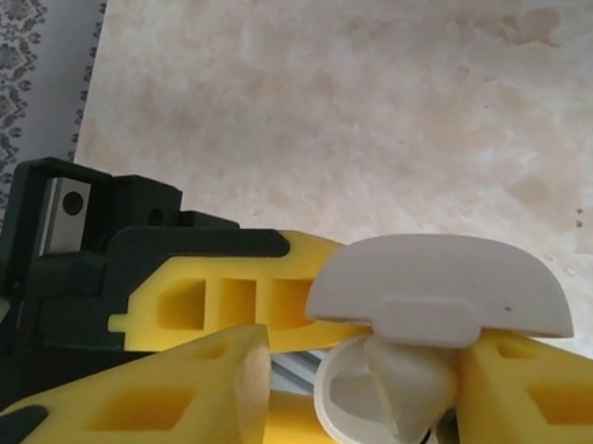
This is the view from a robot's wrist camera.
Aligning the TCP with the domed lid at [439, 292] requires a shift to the right.
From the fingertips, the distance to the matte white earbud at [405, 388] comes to 0.4 in.
